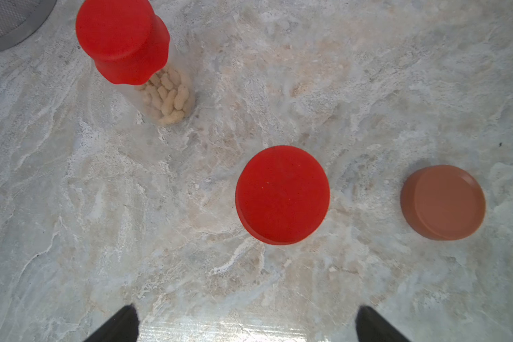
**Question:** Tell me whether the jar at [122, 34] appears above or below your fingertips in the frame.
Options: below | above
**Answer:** above

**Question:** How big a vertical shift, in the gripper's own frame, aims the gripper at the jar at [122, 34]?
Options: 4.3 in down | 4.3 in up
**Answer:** 4.3 in up

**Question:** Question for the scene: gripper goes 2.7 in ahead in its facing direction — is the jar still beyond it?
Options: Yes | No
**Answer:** Yes

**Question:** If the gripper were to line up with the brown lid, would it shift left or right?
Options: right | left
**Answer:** right

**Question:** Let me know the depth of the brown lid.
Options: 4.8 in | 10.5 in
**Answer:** 10.5 in

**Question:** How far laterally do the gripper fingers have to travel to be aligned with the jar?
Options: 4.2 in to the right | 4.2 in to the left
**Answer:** 4.2 in to the left

